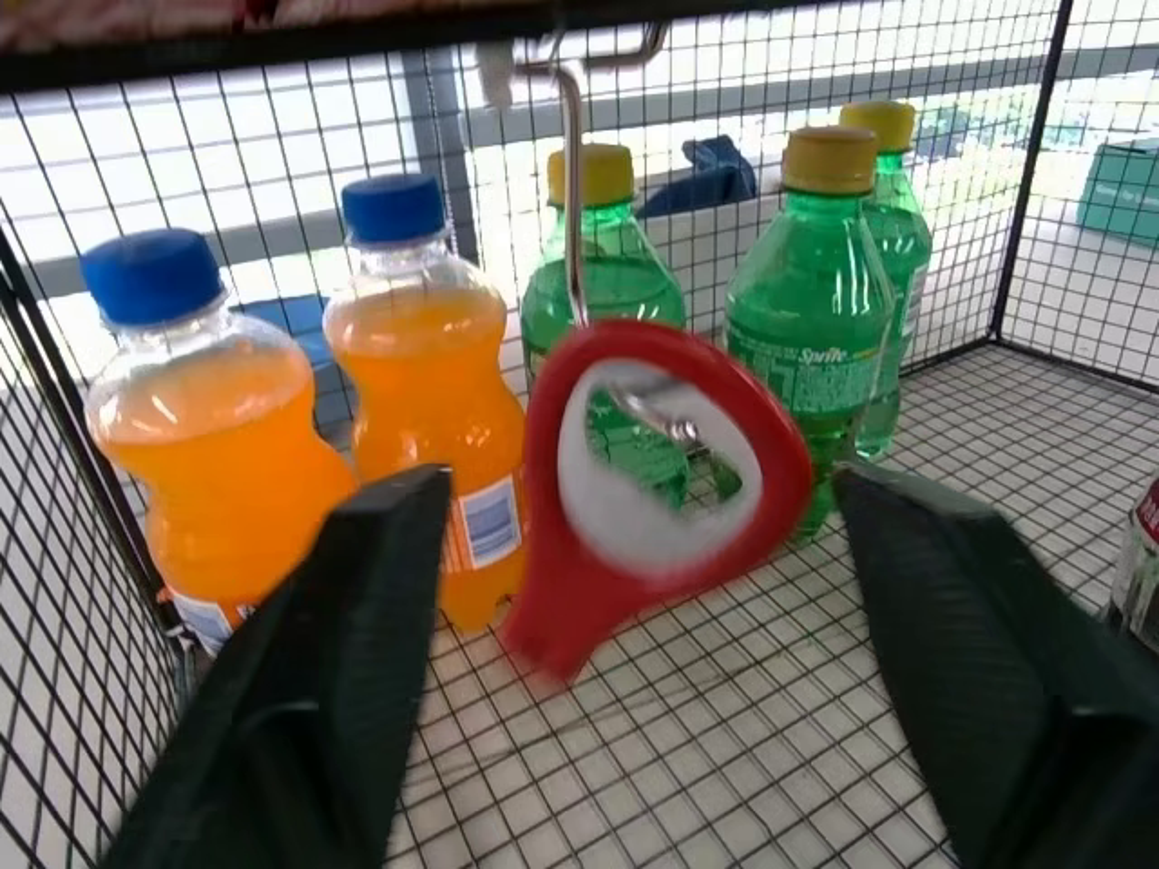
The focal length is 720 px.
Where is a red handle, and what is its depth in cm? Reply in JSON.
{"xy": [576, 596], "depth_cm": 13.2}
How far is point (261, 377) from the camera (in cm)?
19.3
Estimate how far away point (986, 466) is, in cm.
35.2
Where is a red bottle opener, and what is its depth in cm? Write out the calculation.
Position in the image: (613, 553)
Opposite edges: (528, 492), (796, 522)
Size in the image = √((796 − 528)² + (522 − 492)²) = 270 px
Actual size ≈ 4.5 cm
Depth = focal length × actual size ÷ size in the image = 720 × 4.5 ÷ 270 = 12.0 cm
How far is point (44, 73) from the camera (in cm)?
6.1
